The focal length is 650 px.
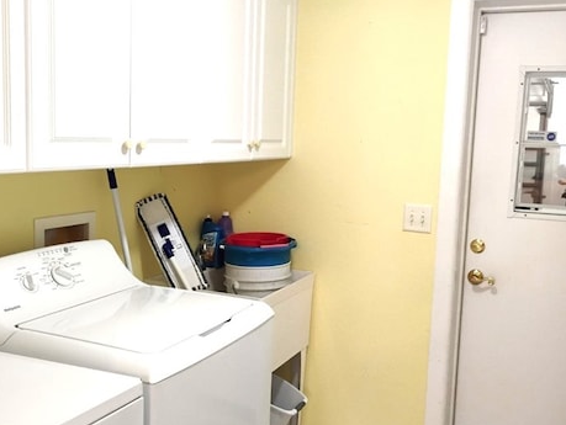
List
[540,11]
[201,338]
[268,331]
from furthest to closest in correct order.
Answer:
[540,11] → [268,331] → [201,338]

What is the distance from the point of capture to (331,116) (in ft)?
8.98

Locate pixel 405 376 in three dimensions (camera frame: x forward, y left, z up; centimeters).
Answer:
(271, -51, -69)

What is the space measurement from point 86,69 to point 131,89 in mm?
176

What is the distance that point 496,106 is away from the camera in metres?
2.58

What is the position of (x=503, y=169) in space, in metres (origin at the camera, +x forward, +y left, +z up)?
(2.59, -0.89, 0.17)

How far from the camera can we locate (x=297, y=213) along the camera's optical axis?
2.84 m

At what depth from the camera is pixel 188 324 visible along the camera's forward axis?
5.46 feet

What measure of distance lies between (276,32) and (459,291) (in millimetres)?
1289

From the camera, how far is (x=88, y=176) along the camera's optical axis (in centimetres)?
216

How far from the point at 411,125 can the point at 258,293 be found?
910 millimetres

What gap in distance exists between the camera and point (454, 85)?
2497 millimetres

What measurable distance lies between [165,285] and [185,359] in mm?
1030

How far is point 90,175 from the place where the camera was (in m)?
2.17

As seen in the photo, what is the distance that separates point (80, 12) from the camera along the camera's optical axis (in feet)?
5.12

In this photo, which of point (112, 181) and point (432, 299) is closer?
point (112, 181)

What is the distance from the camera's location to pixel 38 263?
1.77 metres

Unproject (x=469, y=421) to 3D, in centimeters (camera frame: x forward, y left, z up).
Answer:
(276, -79, -89)

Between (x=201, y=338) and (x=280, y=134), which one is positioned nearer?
(x=201, y=338)

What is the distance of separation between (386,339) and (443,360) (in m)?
0.25

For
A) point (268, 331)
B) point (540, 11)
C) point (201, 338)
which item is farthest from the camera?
point (540, 11)

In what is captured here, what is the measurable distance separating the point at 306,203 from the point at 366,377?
790 millimetres
